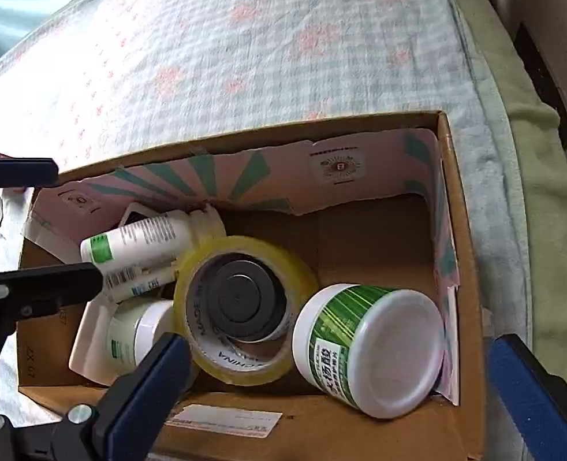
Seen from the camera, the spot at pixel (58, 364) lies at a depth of 24 cm.
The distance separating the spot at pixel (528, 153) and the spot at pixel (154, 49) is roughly 44 cm.
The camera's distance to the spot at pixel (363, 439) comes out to 15 cm.
